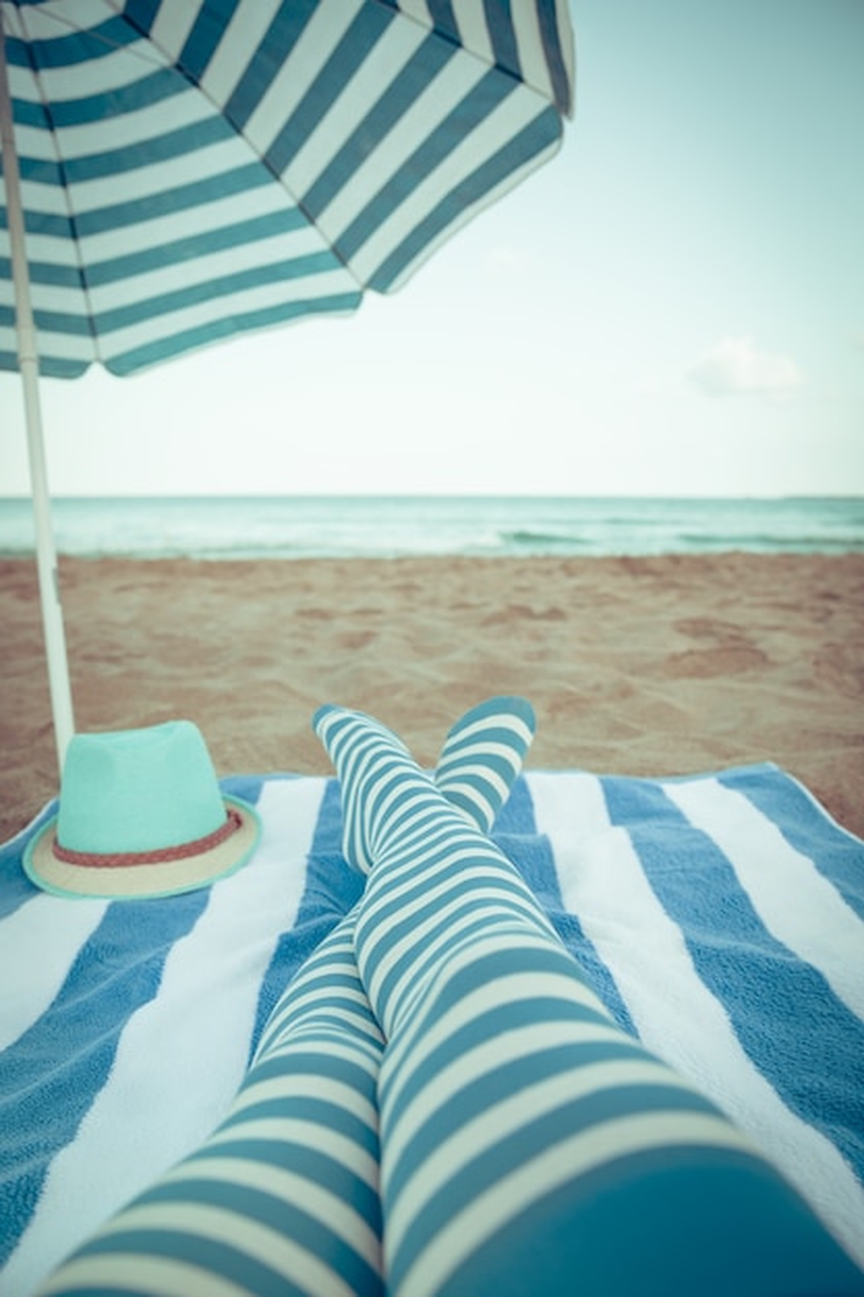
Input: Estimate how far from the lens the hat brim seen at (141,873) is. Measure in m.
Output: 0.899 m
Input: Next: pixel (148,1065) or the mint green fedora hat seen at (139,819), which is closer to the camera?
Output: pixel (148,1065)
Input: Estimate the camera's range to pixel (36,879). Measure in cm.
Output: 90.2 cm
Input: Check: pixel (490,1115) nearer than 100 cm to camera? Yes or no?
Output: yes
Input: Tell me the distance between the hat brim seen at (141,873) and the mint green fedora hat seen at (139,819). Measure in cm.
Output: 6.3 cm
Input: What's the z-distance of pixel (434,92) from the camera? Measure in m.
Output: 0.887 m
